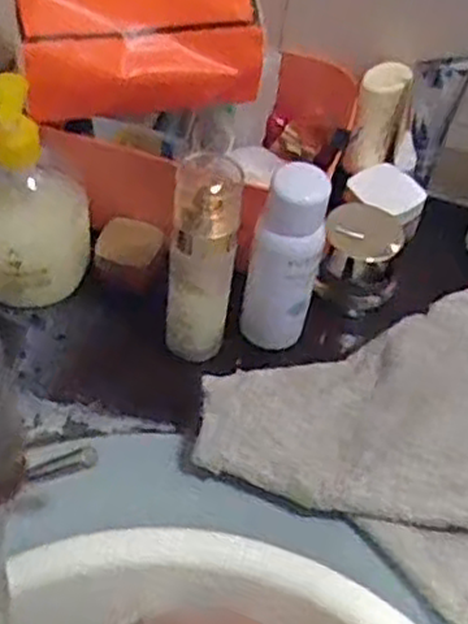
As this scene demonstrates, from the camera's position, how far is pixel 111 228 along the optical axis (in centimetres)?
58.8

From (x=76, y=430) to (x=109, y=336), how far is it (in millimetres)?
77

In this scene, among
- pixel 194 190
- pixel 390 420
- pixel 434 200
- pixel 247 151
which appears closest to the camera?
pixel 194 190

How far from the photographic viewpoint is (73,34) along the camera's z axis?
0.49 m

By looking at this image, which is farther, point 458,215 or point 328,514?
point 458,215

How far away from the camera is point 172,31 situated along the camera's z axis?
0.51m

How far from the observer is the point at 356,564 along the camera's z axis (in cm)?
47.5

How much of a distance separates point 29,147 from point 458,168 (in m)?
0.36

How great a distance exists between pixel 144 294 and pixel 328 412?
0.16 metres

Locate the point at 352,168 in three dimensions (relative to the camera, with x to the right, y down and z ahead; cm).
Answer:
(9.6, -11.7, 66.5)

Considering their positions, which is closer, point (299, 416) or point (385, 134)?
point (299, 416)

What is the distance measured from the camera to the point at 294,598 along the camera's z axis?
0.46m

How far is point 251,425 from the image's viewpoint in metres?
0.49

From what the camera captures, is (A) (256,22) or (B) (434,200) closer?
(A) (256,22)

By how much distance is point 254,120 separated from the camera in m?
0.62

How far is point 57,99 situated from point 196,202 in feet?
0.41

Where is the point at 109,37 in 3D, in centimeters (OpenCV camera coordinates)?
(-7.7, -17.0, 49.9)

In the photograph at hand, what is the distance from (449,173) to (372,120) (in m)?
0.10

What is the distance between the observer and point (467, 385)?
55.8 centimetres

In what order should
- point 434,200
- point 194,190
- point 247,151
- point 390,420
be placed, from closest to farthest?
point 194,190 < point 390,420 < point 247,151 < point 434,200

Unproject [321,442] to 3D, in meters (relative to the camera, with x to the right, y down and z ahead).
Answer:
(0.052, 0.077, 0.498)

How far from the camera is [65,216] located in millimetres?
562

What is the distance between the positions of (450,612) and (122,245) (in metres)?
0.31
